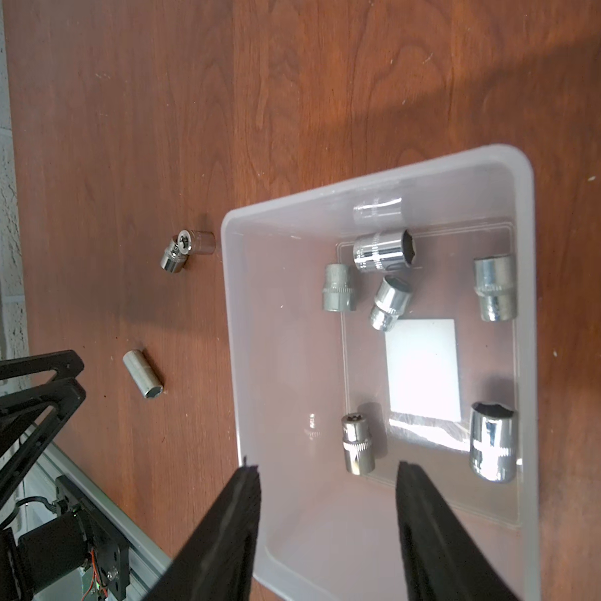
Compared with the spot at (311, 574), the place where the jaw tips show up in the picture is higher.
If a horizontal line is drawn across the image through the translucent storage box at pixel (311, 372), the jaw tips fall below it.
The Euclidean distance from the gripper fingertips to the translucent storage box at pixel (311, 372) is 8 centimeters.
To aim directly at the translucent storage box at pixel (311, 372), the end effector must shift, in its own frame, down.
